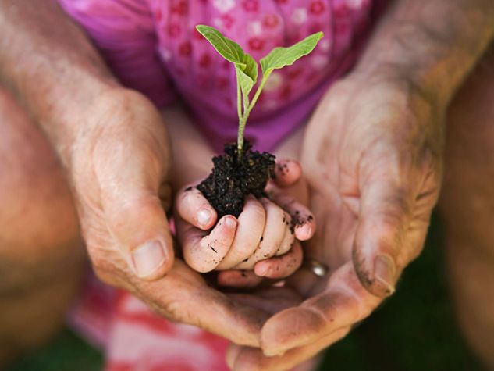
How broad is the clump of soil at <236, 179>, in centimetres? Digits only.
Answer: 3.4
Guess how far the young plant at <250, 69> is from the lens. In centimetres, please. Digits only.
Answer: 38.7
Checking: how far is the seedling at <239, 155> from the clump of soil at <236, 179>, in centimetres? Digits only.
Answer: 1.1
